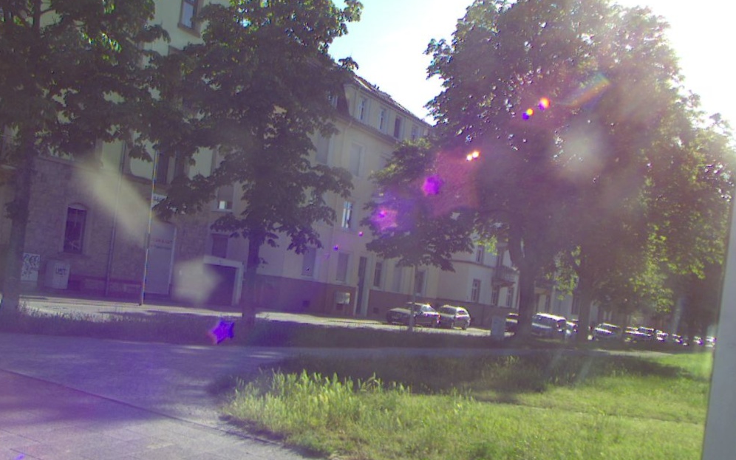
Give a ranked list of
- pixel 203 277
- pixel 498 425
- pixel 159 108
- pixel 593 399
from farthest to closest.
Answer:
pixel 203 277 > pixel 593 399 > pixel 159 108 > pixel 498 425

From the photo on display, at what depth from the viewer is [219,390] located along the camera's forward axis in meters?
8.46

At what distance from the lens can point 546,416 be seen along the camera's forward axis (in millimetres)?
10120

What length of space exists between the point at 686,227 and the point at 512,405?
94.6 feet

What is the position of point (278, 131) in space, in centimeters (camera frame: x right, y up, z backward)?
(-212, 218, -1702)

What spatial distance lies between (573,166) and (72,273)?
20.5m

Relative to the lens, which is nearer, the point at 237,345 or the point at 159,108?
the point at 159,108

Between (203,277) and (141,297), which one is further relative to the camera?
(203,277)

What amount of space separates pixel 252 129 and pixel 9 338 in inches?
370

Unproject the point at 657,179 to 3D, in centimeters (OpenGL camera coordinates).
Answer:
(1122, 185, -3054)

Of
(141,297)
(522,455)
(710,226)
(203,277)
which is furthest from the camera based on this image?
(710,226)

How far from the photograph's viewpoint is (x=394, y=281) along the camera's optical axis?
170ft

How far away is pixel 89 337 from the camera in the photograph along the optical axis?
40.2ft

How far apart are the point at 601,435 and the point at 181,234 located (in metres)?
27.2

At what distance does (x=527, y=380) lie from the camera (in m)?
14.0

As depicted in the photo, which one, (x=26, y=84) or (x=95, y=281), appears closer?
(x=26, y=84)

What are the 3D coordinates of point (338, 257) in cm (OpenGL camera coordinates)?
(-194, -164, -4499)

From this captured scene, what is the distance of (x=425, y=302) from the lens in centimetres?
5554

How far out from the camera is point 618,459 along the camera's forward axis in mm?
7552

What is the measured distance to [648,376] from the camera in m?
20.0

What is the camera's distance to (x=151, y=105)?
482 inches

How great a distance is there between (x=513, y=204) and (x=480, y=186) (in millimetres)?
3626

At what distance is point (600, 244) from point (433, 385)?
19671mm
